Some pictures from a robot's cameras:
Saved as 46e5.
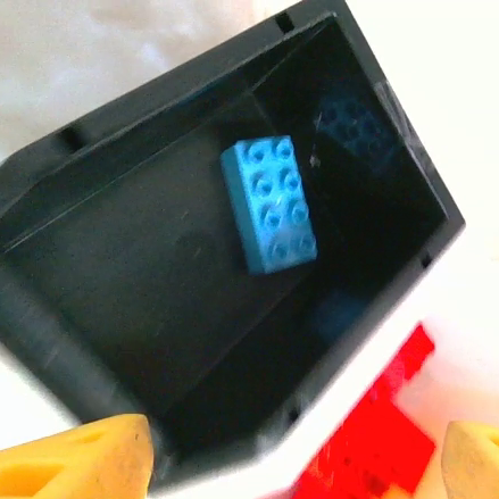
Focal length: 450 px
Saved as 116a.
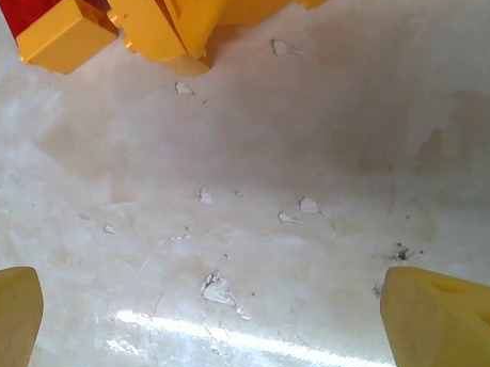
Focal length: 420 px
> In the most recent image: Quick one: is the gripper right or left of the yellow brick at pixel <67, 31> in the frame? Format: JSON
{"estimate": "right"}
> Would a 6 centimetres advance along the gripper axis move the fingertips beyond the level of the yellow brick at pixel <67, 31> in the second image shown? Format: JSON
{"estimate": false}
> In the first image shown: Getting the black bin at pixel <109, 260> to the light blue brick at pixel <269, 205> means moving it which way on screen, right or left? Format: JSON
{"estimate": "right"}
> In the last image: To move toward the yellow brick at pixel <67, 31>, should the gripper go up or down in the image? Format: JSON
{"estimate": "up"}
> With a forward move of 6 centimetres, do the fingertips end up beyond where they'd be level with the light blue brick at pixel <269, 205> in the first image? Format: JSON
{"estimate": false}
